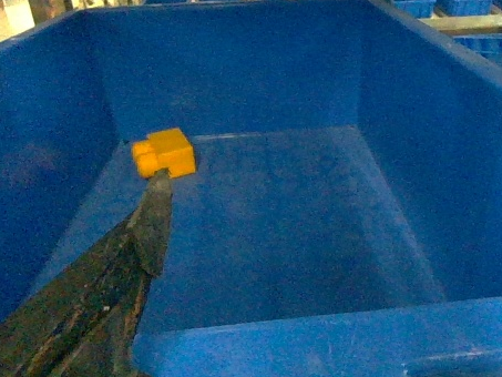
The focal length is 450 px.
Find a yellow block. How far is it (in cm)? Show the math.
Pixel: (165, 149)
Endpoints: (136, 161), (192, 148)
Size in the image = sqrt((192 - 136)**2 + (161 - 148)**2) = 57 px
Real size ~ 6.1 cm
Distance from the camera = focal length * real size / size in the image = 450 * 6.1 / 57 = 48.2 cm
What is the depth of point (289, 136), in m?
0.576
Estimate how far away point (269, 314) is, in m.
0.334
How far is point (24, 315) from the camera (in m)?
0.067
